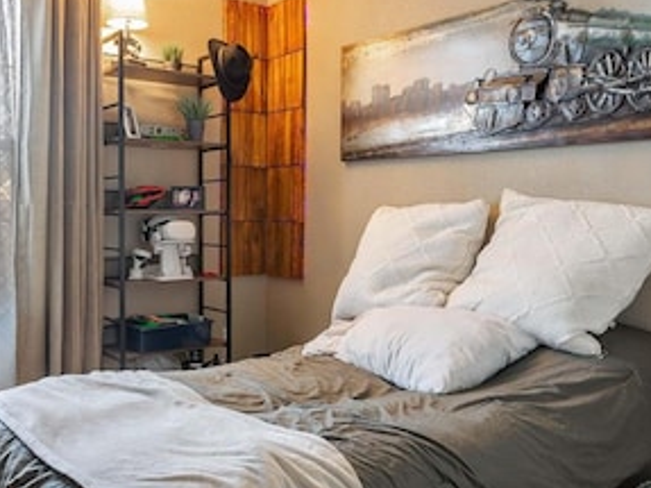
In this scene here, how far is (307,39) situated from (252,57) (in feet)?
1.02

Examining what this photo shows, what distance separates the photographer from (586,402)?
6.65ft

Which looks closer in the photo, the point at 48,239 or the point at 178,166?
the point at 48,239

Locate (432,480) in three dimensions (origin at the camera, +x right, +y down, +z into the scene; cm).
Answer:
(23, 54, 160)

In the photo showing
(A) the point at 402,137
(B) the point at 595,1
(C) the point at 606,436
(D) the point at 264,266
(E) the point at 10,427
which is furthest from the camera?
(D) the point at 264,266

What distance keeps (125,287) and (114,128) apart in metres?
0.79

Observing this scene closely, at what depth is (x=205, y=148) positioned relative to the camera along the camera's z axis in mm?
3543

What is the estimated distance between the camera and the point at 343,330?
2.70 m

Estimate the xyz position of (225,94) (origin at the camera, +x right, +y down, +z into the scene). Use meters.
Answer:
(-0.51, -0.74, 3.36)

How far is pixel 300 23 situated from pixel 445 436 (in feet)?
8.74

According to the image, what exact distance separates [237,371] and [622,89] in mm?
1639

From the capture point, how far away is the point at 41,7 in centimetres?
291

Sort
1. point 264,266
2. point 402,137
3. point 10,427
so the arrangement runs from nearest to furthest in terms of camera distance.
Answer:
point 10,427, point 402,137, point 264,266

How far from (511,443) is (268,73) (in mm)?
2728

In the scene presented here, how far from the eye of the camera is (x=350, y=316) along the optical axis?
2.83m

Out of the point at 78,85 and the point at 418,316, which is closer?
the point at 418,316

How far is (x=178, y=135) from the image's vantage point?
3.55m

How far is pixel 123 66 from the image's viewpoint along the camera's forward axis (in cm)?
310

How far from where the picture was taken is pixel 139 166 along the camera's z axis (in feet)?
11.4

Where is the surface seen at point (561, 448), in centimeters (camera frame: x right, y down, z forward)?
(61, 55, 191)

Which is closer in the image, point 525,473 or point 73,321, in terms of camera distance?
point 525,473

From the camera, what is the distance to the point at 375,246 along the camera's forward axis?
2875mm

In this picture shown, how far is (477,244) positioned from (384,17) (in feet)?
4.15
